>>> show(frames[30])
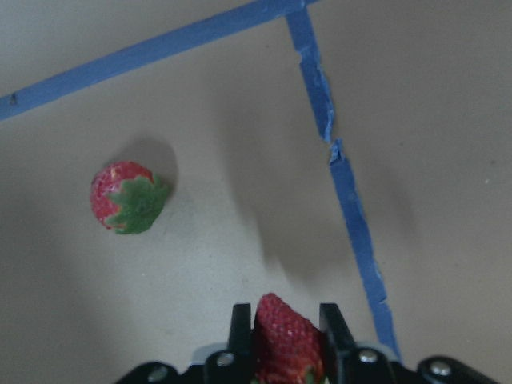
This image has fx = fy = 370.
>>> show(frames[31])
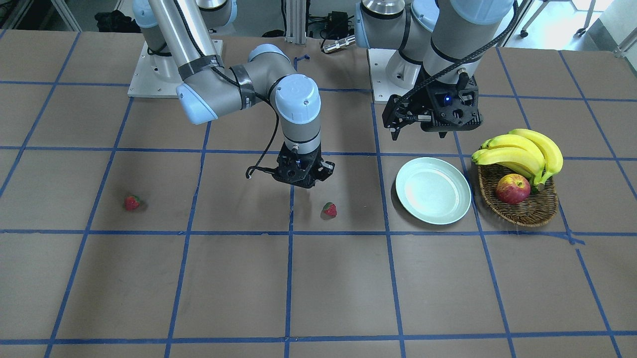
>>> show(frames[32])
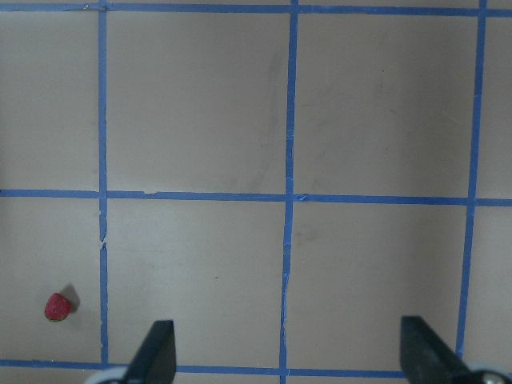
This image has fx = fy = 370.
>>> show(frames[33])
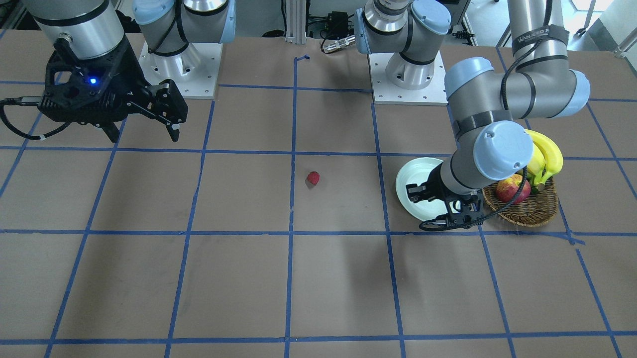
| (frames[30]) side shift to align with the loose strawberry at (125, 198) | Left: 66 millimeters |
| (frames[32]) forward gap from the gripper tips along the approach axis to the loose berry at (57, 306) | 297 millimeters |
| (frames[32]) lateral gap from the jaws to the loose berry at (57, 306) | Left: 269 millimeters |
